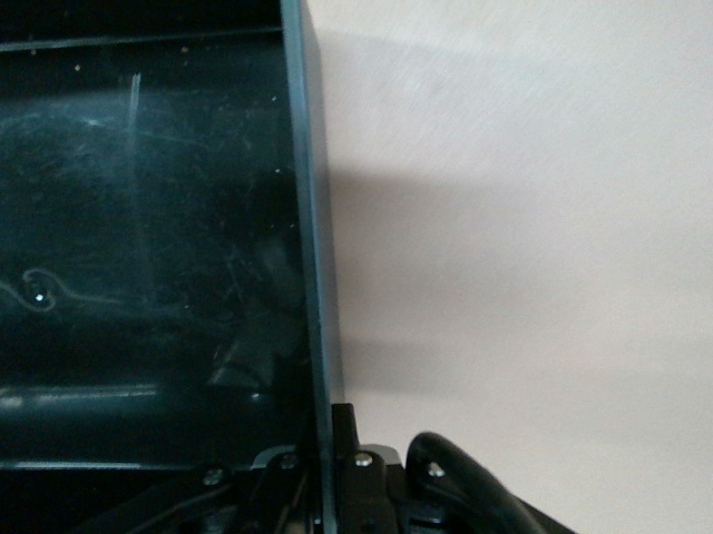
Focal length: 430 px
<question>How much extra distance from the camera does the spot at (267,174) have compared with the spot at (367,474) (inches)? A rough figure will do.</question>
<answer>3</answer>
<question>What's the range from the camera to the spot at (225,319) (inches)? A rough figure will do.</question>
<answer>8</answer>
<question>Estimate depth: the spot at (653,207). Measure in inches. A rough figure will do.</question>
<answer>7</answer>
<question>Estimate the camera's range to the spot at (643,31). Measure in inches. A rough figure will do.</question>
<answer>7</answer>
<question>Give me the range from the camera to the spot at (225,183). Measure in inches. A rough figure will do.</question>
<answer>8</answer>
